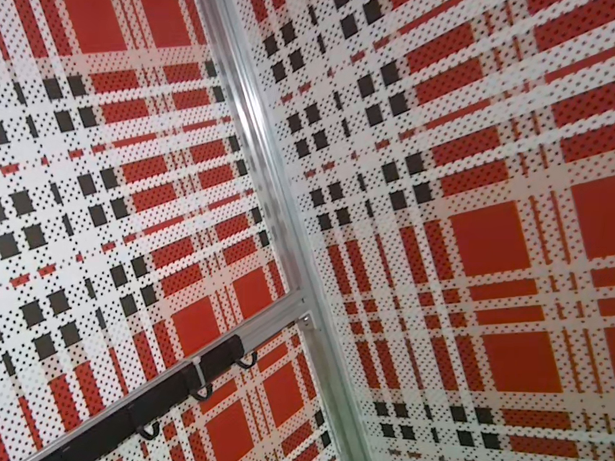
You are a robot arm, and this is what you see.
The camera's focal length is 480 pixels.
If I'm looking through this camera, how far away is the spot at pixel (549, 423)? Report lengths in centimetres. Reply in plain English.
In this image, the depth of the spot at pixel (549, 423) is roughly 64.2 cm.

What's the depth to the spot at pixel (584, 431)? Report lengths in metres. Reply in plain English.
Looking through the camera, the spot at pixel (584, 431) is about 0.624 m away.

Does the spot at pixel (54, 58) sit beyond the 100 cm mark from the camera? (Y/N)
N

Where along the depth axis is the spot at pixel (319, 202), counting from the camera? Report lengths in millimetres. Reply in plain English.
The distance from the camera to the spot at pixel (319, 202) is 731 mm.

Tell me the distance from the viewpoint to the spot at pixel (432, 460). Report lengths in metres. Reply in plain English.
The z-distance from the camera to the spot at pixel (432, 460) is 0.737 m.

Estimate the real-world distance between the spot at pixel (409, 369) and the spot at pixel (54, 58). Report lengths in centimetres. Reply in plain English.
A straight line from the spot at pixel (409, 369) to the spot at pixel (54, 58) would be 58.9 cm long.

